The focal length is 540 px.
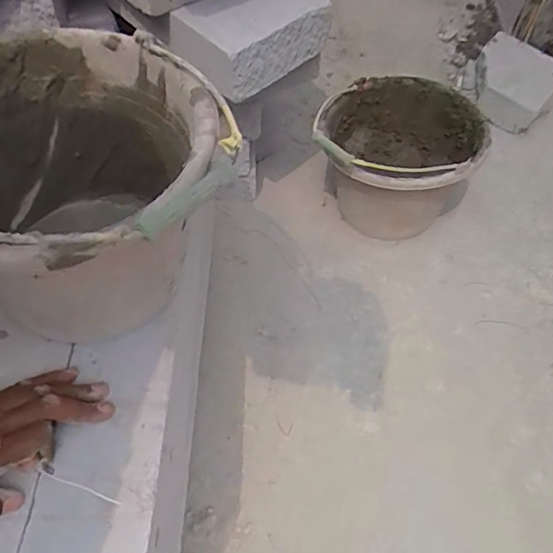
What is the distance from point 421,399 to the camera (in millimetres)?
791

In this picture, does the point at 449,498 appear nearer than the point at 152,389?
No

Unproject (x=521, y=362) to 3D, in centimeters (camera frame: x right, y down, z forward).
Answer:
(37.4, 13.1, 82.1)

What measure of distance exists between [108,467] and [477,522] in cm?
50.8

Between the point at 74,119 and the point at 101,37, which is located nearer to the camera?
the point at 101,37

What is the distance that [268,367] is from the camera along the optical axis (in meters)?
0.824

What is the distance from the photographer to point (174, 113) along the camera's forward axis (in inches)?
19.45

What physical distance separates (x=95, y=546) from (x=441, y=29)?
1282 millimetres

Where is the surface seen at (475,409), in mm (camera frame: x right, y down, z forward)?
(291, 195, 787)

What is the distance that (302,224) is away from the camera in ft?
3.171

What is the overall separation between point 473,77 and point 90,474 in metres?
1.082

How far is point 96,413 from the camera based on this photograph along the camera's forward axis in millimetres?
471

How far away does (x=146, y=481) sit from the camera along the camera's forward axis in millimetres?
450

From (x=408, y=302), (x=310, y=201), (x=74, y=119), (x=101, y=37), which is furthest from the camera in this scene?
(x=310, y=201)

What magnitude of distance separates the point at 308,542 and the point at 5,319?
0.463 meters

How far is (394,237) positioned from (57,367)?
2.038 ft

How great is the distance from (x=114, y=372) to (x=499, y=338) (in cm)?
60.7

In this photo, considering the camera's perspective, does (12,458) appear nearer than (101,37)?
Yes

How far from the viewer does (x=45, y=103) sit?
553 mm

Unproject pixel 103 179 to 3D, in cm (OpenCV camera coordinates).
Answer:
(-18.6, -10.4, 57.6)

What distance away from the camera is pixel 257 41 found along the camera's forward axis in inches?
27.39

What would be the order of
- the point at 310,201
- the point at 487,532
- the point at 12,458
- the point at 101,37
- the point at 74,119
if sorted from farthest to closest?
the point at 310,201 → the point at 487,532 → the point at 74,119 → the point at 101,37 → the point at 12,458

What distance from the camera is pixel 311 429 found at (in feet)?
2.516
